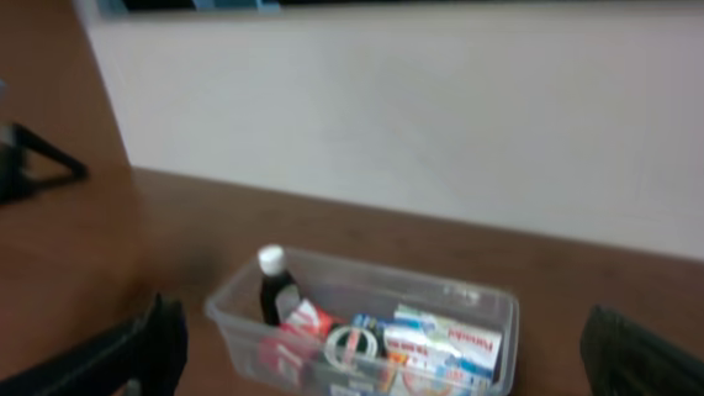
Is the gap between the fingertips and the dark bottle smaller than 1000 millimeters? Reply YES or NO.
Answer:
YES
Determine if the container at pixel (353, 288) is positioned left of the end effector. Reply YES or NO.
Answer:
YES
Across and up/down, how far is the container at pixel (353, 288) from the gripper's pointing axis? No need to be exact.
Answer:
left 40 millimeters, then down 249 millimeters
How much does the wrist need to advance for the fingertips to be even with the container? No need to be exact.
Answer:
331 millimeters
